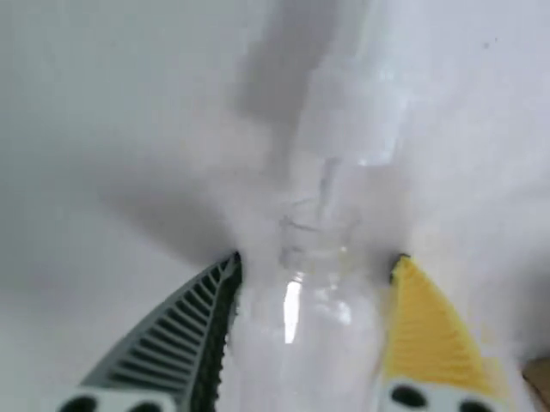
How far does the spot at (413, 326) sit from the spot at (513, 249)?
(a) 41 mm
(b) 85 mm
a

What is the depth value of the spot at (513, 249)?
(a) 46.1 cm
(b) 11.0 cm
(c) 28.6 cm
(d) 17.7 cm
b

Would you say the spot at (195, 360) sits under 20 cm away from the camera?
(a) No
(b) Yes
b

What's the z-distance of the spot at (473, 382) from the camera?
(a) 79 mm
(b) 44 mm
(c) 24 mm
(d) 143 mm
a

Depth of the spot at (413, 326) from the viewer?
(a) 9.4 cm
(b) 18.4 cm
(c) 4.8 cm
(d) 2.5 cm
a

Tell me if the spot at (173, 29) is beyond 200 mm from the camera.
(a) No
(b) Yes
a

